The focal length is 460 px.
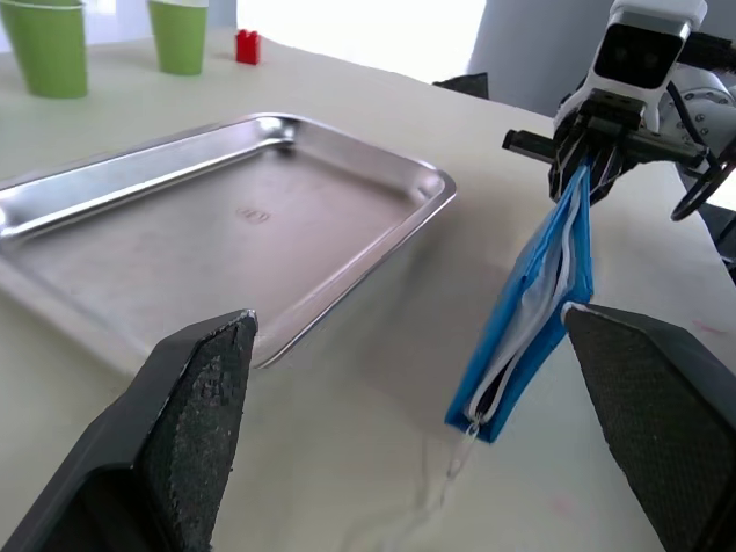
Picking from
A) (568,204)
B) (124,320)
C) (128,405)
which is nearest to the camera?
(128,405)

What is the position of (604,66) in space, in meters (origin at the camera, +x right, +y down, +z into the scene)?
(0.144, -0.127, 0.273)

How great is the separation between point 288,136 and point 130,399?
41.5 centimetres

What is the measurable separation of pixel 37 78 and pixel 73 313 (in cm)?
36.5

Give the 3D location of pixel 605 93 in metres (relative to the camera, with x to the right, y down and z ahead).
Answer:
(0.151, -0.116, 0.286)

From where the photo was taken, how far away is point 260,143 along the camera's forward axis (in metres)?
0.433

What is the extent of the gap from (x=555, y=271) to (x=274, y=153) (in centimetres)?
33.4

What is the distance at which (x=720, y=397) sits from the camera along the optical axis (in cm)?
6.1

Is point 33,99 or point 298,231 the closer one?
point 298,231

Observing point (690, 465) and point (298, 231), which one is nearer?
point (690, 465)

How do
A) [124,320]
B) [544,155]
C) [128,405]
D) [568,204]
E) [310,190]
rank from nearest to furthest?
1. [128,405]
2. [568,204]
3. [124,320]
4. [544,155]
5. [310,190]

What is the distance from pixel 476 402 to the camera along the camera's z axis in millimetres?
177

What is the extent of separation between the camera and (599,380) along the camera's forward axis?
0.090 meters

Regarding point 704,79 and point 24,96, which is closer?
point 704,79

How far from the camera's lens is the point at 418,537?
16.8cm

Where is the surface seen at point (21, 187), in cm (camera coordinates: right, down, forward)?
(-20.6, -5.3, 26.7)

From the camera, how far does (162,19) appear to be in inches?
21.13

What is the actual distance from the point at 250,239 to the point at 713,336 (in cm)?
32.1

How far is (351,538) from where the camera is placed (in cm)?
16.3

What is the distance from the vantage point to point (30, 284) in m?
0.222

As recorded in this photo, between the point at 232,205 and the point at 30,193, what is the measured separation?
125 millimetres

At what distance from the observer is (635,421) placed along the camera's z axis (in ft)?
0.254

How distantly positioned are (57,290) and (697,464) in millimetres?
280
